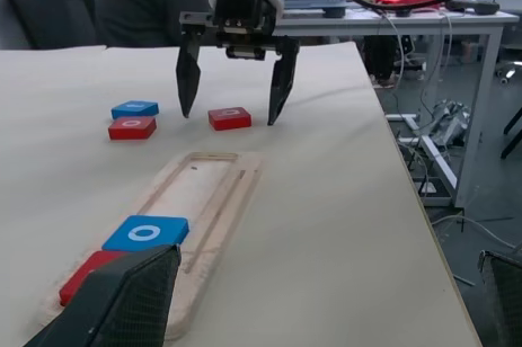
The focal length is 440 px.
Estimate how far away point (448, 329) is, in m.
0.155
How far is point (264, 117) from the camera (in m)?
0.368
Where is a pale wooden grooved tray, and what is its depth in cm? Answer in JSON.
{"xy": [204, 187], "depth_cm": 24.5}
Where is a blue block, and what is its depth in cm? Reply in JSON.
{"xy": [142, 232], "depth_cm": 19.4}
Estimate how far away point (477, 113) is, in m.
1.476
